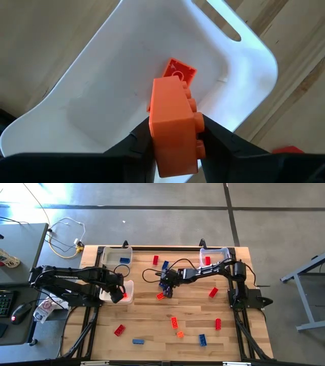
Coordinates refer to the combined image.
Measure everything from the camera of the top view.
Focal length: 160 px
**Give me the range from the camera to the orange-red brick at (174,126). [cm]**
7cm

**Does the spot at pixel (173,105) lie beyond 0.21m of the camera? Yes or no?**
no

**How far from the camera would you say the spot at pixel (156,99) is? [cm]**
9cm

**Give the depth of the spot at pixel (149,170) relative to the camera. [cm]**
6cm

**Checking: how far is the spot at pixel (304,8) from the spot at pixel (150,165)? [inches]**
10in

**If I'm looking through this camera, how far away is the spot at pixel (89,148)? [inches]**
8in

